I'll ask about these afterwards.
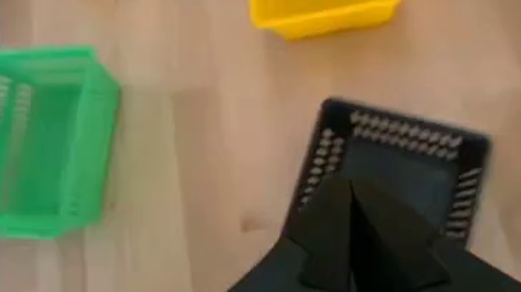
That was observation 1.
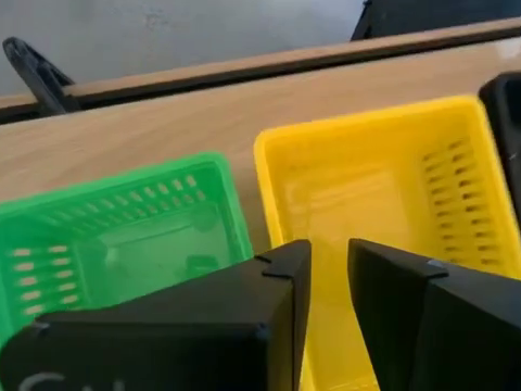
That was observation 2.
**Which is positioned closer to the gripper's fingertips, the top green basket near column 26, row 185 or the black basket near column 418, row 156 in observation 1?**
the black basket

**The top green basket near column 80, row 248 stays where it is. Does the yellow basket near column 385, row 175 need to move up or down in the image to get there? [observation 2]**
down

